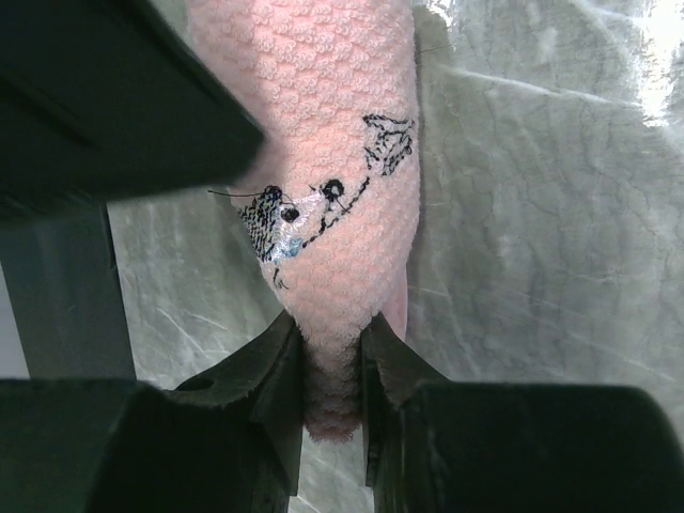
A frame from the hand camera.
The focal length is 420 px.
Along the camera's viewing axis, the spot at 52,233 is 25.1 cm out.
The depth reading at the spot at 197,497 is 3.4 cm.
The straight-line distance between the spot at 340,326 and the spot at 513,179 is 7.1 cm.
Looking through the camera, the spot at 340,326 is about 11.0 cm away.
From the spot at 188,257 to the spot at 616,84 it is 18.5 cm.
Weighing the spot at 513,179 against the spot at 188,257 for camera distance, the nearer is the spot at 513,179.
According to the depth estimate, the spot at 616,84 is 11.4 cm from the camera.
